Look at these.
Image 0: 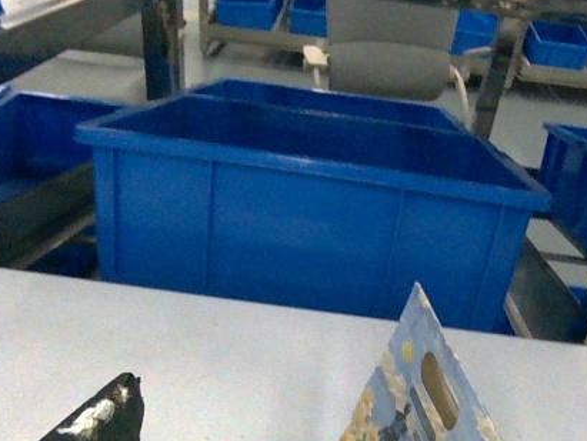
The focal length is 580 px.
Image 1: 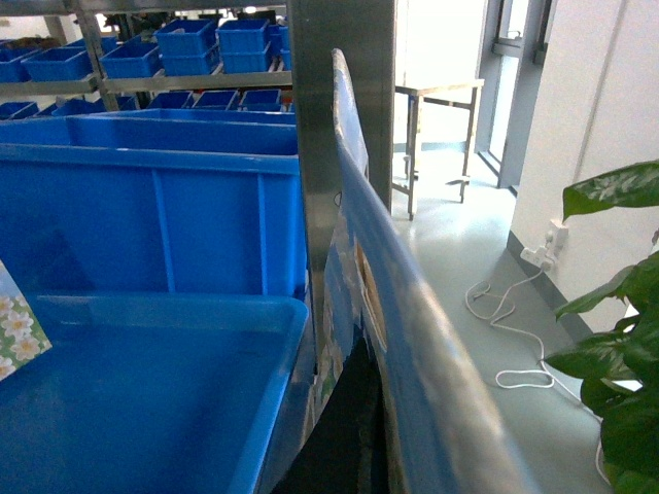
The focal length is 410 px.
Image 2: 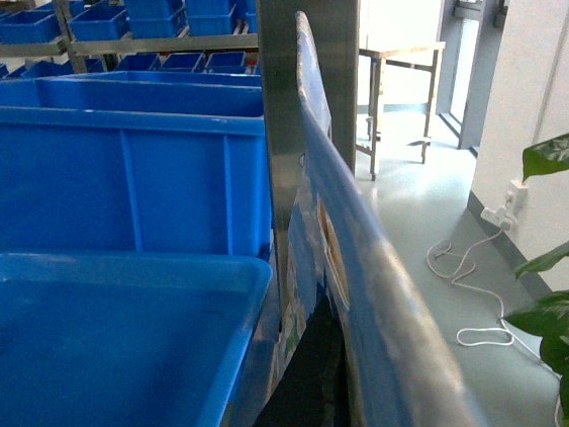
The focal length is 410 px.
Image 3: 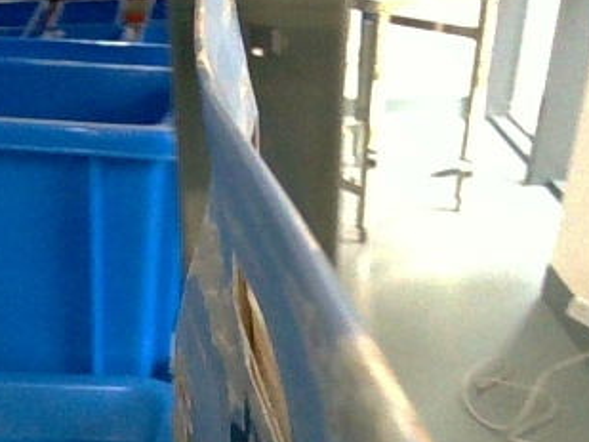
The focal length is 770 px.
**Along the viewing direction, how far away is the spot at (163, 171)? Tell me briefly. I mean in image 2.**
Somewhere near 39.9 centimetres.

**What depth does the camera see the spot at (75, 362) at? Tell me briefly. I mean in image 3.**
Around 41.0 centimetres.

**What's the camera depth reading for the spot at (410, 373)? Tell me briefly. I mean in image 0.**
Maybe 31.7 centimetres.

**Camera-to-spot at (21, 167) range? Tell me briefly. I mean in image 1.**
About 38.3 centimetres.

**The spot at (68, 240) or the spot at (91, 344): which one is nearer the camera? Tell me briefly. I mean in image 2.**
That would be the spot at (91, 344).

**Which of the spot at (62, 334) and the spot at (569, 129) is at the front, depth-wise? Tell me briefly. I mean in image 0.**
The spot at (62, 334), I think.

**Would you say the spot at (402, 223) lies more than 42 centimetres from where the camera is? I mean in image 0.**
yes

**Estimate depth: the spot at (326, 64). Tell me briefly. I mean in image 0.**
Close to 164.4 centimetres.

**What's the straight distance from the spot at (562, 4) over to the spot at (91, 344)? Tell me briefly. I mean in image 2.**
It's about 147.0 centimetres.

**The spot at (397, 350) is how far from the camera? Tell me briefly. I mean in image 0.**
Maybe 33.5 centimetres.

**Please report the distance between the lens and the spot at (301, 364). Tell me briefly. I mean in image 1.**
Maybe 33.1 centimetres.

